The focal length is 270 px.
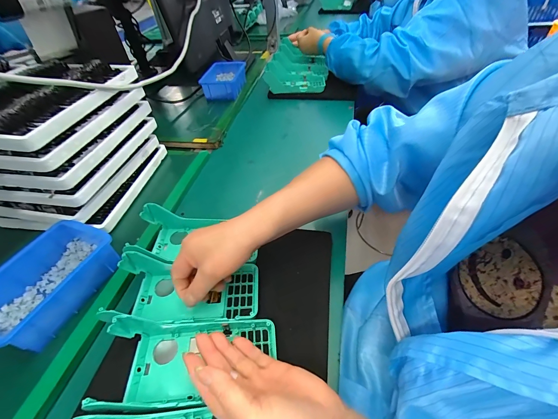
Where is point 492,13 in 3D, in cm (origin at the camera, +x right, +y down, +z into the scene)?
(48.1, -44.3, 60.8)

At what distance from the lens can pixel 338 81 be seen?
2.475 ft

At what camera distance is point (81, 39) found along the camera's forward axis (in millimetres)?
608

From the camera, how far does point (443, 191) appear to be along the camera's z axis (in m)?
0.236

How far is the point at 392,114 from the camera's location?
1.109 feet

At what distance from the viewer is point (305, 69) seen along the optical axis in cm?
81.6

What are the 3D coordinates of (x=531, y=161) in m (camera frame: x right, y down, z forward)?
(0.141, -0.027, 0.151)

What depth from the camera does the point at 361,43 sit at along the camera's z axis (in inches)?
26.44

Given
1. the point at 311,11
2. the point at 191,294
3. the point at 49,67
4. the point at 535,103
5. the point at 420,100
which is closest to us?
the point at 535,103

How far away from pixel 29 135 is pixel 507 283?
49.5 centimetres

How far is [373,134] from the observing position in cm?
32.7

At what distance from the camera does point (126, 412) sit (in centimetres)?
23.9

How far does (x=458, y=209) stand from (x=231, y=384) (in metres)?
0.203

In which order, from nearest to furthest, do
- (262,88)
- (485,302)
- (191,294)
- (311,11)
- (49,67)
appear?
(485,302)
(191,294)
(49,67)
(262,88)
(311,11)

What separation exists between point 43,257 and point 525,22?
3.580 ft

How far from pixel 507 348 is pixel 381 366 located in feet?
0.688

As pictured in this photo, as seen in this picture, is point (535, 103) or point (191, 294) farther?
point (191, 294)

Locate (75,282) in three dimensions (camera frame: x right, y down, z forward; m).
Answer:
(-0.241, 0.086, 0.318)

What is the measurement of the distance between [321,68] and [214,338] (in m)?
0.807

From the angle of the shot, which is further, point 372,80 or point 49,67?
point 372,80

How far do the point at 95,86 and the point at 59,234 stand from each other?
0.694ft

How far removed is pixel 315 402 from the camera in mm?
209

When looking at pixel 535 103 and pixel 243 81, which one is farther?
pixel 243 81
